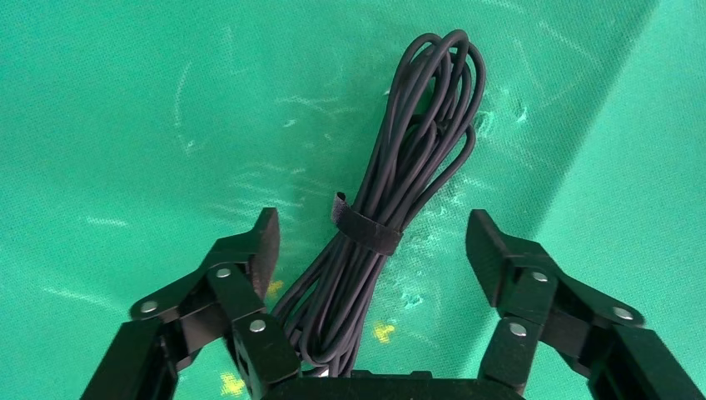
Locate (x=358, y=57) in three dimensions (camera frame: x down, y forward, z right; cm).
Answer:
(-6.8, 16.7, 0.2)

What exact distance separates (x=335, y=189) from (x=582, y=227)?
5.05 inches

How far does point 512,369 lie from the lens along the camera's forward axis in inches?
3.03

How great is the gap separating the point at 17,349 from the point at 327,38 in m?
0.228

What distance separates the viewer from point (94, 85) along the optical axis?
16.7 centimetres

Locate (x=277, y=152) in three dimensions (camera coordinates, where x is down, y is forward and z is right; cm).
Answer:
(-2.5, 17.5, -3.7)

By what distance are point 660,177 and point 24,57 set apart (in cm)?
31.0

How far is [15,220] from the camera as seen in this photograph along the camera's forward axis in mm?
178

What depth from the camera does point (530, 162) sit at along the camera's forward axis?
178 millimetres

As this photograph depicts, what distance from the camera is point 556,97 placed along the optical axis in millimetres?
172

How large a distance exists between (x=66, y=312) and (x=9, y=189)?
0.222 feet

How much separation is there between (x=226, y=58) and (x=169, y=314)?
11.9 cm

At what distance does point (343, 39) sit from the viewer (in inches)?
6.51

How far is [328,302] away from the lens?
16.2 centimetres

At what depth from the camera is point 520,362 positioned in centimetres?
7.9

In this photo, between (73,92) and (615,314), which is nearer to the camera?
(615,314)

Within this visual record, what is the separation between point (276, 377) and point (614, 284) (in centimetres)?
19.4

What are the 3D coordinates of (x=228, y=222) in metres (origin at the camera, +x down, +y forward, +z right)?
(0.009, 0.180, -0.062)

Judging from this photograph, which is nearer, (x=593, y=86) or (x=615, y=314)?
(x=615, y=314)

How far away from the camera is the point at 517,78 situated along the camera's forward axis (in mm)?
170

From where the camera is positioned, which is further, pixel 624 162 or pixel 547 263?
pixel 624 162
